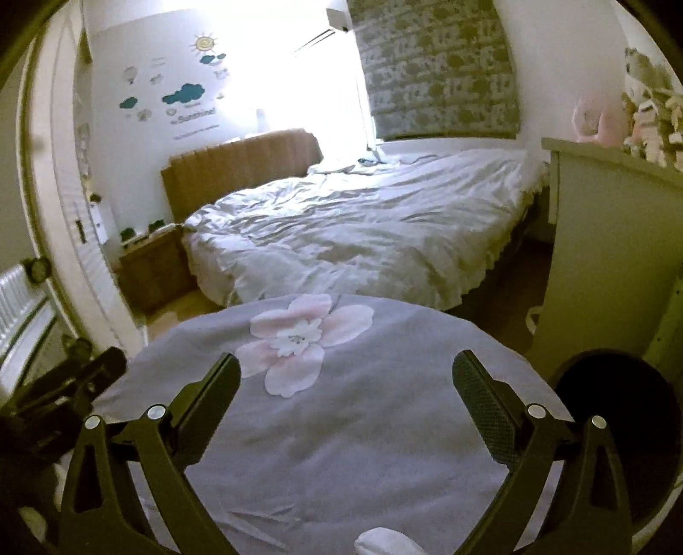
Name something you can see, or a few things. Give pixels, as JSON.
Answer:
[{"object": "black round trash bin", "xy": [615, 397]}, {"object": "white dresser", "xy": [605, 238]}]

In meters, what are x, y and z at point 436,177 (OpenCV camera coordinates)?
(0.534, -0.628, 1.390)

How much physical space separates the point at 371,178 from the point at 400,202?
2.677 feet

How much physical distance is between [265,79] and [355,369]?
115.07 inches

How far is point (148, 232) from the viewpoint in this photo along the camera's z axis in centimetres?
172.8

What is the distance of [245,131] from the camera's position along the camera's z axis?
2.122m

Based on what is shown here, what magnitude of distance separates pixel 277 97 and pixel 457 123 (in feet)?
6.008

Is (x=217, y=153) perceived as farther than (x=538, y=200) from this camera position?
Yes

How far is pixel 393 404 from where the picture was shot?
199mm

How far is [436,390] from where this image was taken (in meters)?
0.198

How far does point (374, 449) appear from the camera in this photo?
0.560 feet

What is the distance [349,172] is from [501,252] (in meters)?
1.638

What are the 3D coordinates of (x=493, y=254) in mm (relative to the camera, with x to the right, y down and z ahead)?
(507, -106, 797)

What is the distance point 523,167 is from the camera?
40.31 inches

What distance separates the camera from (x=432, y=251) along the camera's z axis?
2.065 feet

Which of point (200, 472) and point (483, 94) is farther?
point (483, 94)

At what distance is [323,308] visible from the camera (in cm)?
34.4

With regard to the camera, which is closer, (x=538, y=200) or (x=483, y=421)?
(x=483, y=421)
